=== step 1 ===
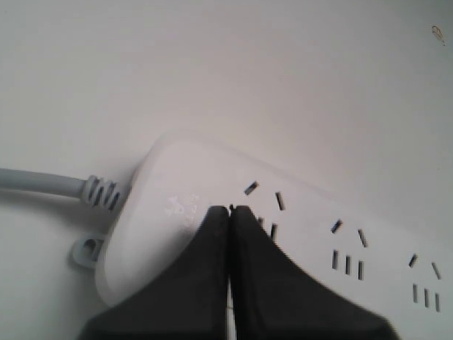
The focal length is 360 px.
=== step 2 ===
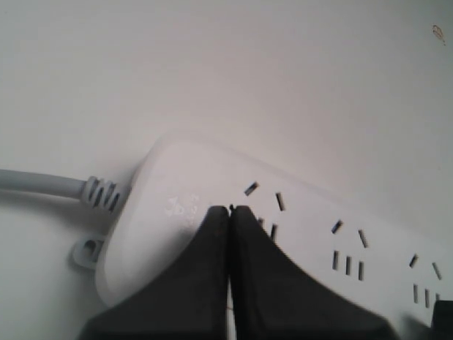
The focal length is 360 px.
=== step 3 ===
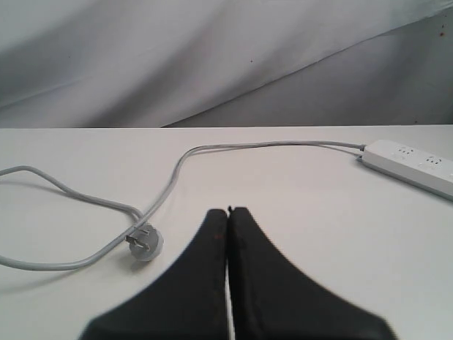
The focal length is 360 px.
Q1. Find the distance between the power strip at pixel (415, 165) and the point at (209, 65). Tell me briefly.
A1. roughly 60.8 cm

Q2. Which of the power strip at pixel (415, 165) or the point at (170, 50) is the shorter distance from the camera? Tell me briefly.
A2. The power strip at pixel (415, 165) is closer.

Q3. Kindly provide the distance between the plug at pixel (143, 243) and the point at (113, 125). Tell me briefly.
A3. Straight line: 70.2 cm.

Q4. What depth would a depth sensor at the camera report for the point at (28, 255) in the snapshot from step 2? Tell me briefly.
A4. 13.4 cm or so.

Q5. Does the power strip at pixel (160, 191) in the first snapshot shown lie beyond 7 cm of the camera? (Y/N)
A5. Y.

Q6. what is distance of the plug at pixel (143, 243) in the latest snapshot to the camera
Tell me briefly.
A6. 37.5 cm.

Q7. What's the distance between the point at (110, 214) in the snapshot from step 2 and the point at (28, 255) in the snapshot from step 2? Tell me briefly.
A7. About 3.1 cm, straight-line.

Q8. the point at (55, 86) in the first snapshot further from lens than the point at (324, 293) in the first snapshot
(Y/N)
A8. Y.

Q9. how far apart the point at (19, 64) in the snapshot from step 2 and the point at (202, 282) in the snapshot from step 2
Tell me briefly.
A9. About 14.3 cm, straight-line.

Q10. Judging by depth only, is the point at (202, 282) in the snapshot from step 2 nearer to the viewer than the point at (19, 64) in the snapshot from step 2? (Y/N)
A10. Y.

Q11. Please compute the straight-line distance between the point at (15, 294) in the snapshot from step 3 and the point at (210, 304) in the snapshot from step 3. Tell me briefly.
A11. 36.5 cm or so.

